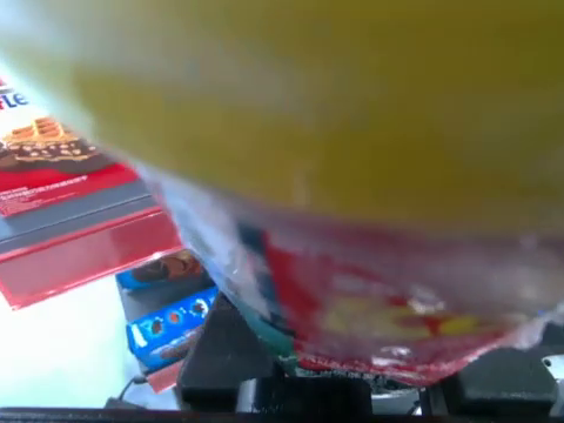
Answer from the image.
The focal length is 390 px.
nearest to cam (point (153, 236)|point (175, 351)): Point (153, 236)
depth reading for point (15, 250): 26.8cm
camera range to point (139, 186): 29.8cm
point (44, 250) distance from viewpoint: 27.3cm
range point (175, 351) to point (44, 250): 30.3cm
